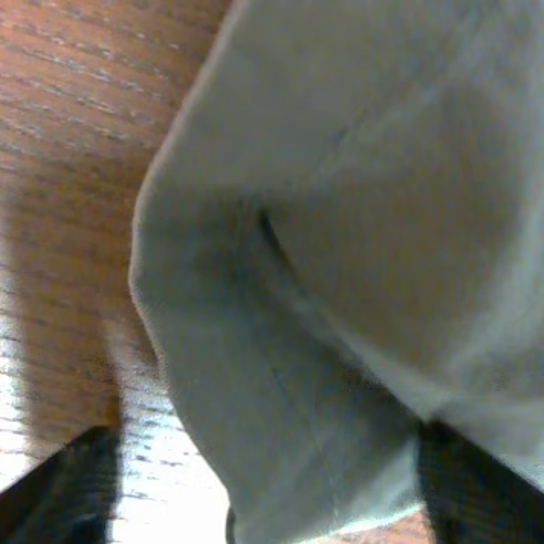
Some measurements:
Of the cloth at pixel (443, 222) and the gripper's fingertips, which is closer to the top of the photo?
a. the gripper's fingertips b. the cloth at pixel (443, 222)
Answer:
b
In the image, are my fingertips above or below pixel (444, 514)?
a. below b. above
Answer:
b
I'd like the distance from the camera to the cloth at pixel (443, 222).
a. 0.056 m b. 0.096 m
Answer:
b
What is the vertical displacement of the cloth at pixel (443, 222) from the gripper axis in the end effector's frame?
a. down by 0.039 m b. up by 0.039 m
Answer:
b
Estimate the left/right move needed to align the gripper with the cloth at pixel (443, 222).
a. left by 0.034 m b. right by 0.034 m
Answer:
b
